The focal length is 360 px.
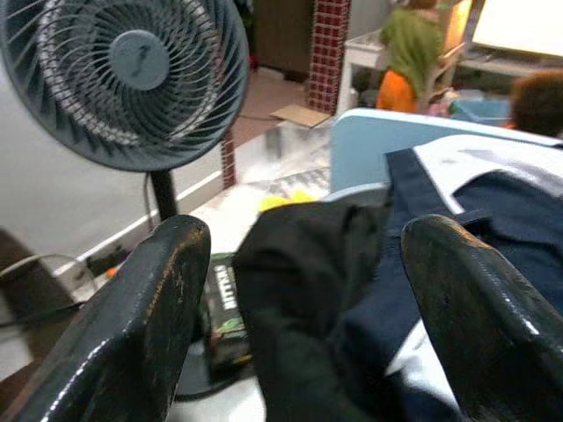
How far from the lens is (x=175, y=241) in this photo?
7.8 centimetres

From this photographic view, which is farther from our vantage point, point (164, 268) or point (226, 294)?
point (226, 294)

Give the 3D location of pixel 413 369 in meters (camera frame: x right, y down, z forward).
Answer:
(0.076, 0.093, 0.210)

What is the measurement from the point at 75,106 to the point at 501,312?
46.3 cm

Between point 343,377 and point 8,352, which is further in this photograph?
point 8,352

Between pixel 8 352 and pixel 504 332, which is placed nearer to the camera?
pixel 504 332

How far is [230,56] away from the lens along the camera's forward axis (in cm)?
44.5

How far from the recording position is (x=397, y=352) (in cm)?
21.5

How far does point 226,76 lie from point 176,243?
16.56 inches

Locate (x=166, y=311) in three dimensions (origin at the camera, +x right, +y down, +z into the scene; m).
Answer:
(-0.022, 0.019, 0.068)

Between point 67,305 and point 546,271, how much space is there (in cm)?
52.6

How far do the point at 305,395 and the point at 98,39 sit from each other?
0.409 meters

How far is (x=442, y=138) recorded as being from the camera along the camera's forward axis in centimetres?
41.3

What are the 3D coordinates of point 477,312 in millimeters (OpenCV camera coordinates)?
(36, 19, 67)

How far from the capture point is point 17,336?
433 mm

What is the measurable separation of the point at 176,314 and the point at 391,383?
0.618ft

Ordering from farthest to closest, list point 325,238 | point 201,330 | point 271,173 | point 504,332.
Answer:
point 271,173
point 201,330
point 325,238
point 504,332

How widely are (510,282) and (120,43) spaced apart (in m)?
0.439

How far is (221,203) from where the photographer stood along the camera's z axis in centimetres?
125.7

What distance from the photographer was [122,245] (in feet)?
3.481

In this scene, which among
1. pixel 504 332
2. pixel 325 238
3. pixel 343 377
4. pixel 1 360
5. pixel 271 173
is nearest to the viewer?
pixel 504 332

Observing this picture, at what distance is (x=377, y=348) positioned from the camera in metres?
0.223

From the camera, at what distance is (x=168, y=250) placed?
74 mm
